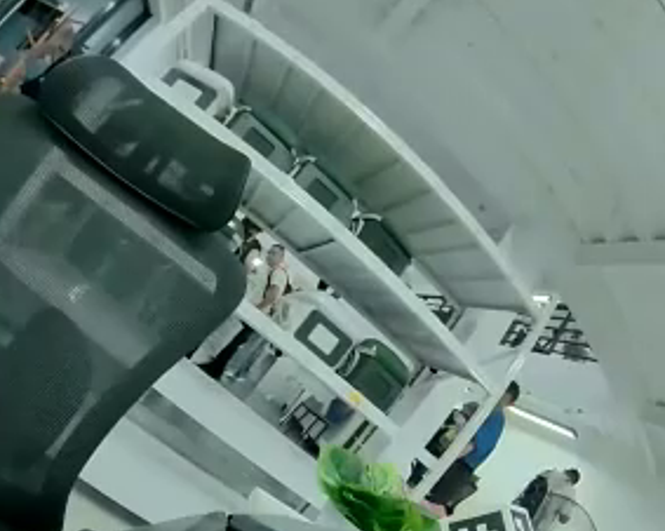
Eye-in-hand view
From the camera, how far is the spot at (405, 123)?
2.60 meters
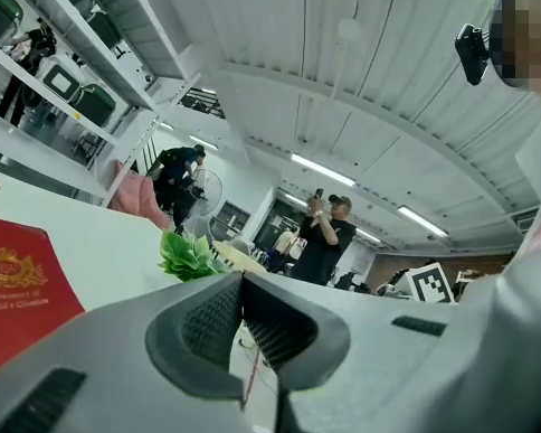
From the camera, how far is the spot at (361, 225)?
4.89 meters
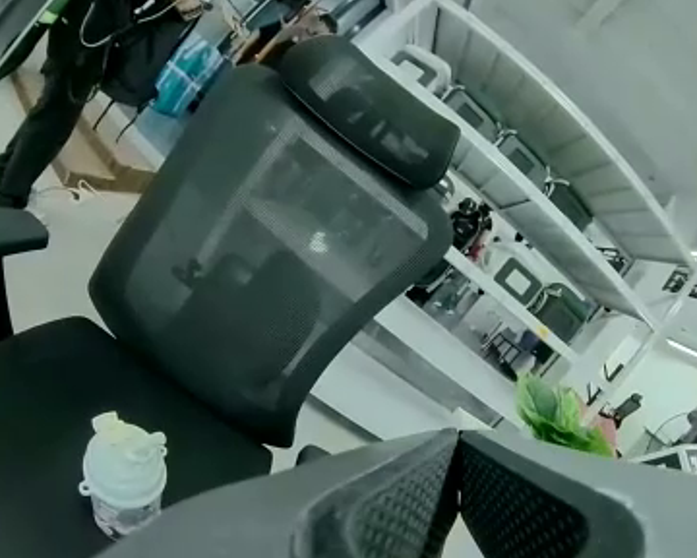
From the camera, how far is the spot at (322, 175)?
0.49 meters
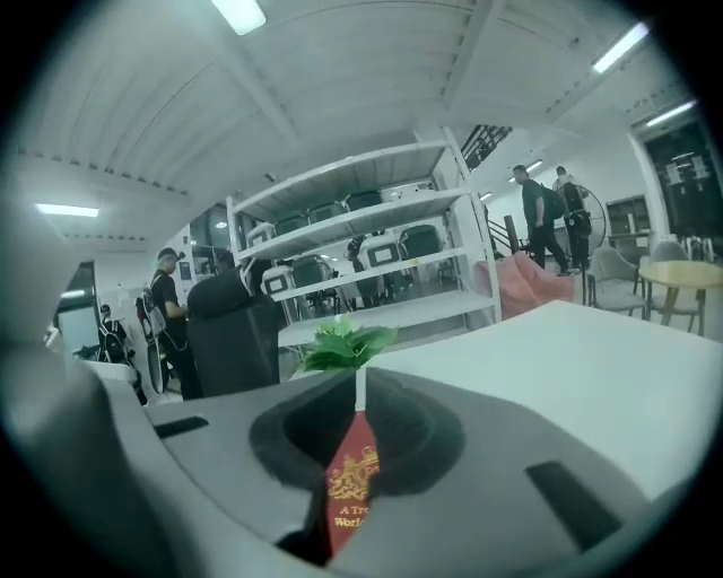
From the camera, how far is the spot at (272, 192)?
1.17 meters
